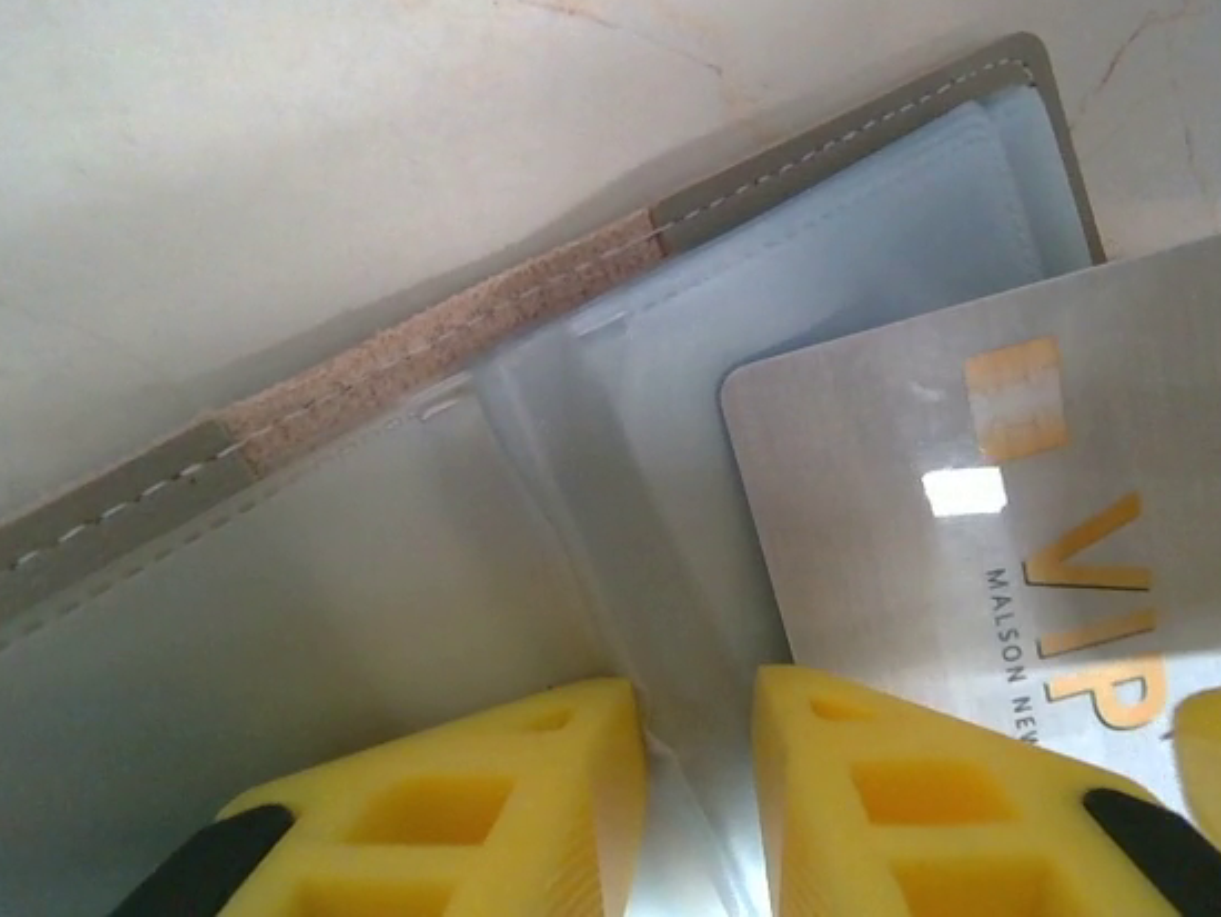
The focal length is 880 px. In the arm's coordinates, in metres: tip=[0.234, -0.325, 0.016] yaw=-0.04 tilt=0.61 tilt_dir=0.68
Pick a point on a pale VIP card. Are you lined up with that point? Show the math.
Pale VIP card: at (1040, 505)
Where the gripper would land if it went straight down: (683, 707)
Gap right in the image ≈ 0.029 m
Gap up in the image ≈ 0.022 m
Image right, in the arm's axes = (cos(yaw), sin(yaw)) = (cos(-0.04), sin(-0.04)) = (0.999, -0.040)
Image up, in the arm's axes = (-sin(yaw), cos(yaw)) = (0.040, 0.999)
Move = gap right * image right + gap up * image up = 0.029 * (0.999, -0.040) + 0.022 * (0.040, 0.999) = (0.030, 0.021) m
Goal = tip + move = (0.234, -0.325) + (0.030, 0.021) = (0.264, -0.304) m
Distance to move = sqrt(0.030^2 + 0.021^2) = 0.037 m
Lined up (within 0.02 m)? 0.037 >= 0.02, so no
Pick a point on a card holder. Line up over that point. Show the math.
Card holder: at (538, 527)
Where the gripper would land if it went straight down: (683, 707)
Gap right in the image ≈ -0.015 m
Gap up in the image ≈ 0.020 m
Image right, in the arm's axes = (cos(yaw), sin(yaw)) = (cos(-0.04), sin(-0.04)) = (0.999, -0.040)
Image up, in the arm's axes = (-sin(yaw), cos(yaw)) = (0.040, 0.999)
Move = gap right * image right + gap up * image up = -0.015 * (0.999, -0.040) + 0.020 * (0.040, 0.999) = (-0.014, 0.021) m
Goal = tip + move = (0.234, -0.325) + (-0.014, 0.021) = (0.220, -0.304) m
Distance to move = sqrt((-0.014)^2 + 0.021^2) = 0.025 m
Already lined up (within 0.02 m)? 0.025 >= 0.02, so no
